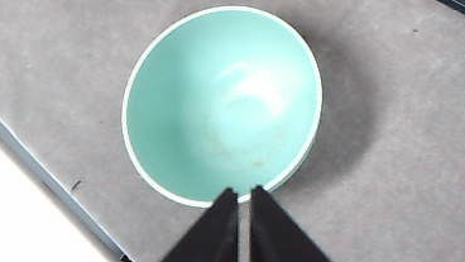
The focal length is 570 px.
The teal bowl — how wide is it in reality?
Options: 11.8 cm | 26.0 cm
Answer: 11.8 cm
Could you estimate how far the teal bowl is from the camera?
Options: 21.0 cm | 38.2 cm | 6.4 cm | 11.6 cm
Answer: 38.2 cm
